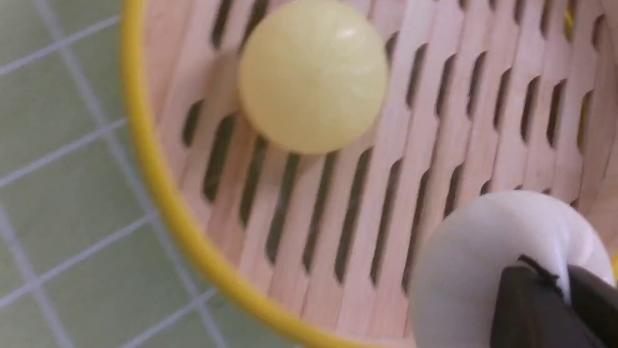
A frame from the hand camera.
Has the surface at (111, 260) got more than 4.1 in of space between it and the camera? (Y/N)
Y
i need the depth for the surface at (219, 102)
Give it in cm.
approximately 21.6 cm
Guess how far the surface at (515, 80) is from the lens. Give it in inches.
approximately 9.9 in
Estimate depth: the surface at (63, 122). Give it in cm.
approximately 23.1 cm
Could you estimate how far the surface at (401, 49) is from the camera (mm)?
approximately 239 mm
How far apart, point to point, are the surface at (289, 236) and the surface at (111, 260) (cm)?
approximately 7.3 cm
